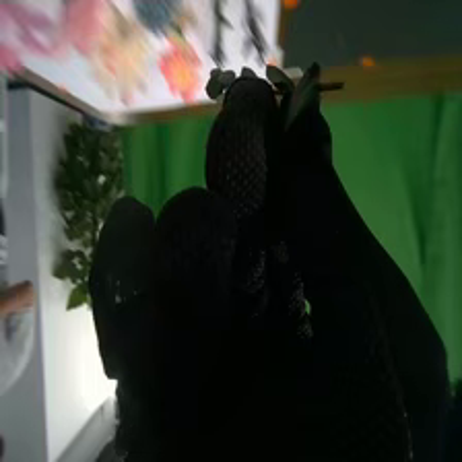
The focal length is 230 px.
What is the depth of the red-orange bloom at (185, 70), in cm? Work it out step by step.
Real size ≈ 4.9 cm
Opposite edges: (161, 70), (201, 70)
Size in the image = 201 − 161 = 40 px
Depth = focal length × real size ÷ size in the image = 230 × 4.9 ÷ 40 = 28.2 cm
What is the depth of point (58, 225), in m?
2.73
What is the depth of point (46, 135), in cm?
254.8
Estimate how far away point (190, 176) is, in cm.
138.4
